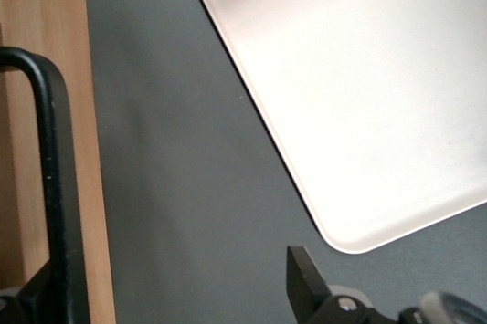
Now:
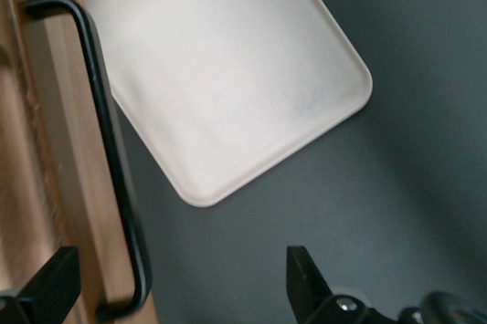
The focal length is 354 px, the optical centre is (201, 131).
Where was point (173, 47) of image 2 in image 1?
[337, 61]
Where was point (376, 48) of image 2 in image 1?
out of view
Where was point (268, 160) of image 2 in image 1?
[435, 210]
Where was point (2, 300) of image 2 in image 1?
on the gripper
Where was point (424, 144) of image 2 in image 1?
out of view
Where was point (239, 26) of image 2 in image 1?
[424, 46]
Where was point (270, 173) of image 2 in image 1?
[435, 226]
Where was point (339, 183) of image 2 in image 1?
out of view
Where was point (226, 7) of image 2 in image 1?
[410, 21]
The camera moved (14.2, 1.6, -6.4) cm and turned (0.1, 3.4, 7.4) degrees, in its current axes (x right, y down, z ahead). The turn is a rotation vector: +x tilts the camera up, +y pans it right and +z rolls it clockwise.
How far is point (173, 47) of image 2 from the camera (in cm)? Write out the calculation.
Same point in image 1: (337, 61)
Lens distortion: small
With the camera's turn undone = (337, 61) rotated by (-0.1, -3.4, -7.4) degrees = (304, 48)
Shift in x = 304 - 173 = 131 px
Pixels from centre = 304 - 201 = 103 px
Depth = (focal length * move right - pixels from centre * move ahead) / shift = (354 * 14.2 - 103 * (-6.4)) / 131 = (5026.8 - (-659.2)) / 131 = 5686 / 131 = 43.4 cm
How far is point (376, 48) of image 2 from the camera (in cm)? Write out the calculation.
Same point in image 1: out of view, so can't triangulate
Estimated depth ~ 41.4 cm
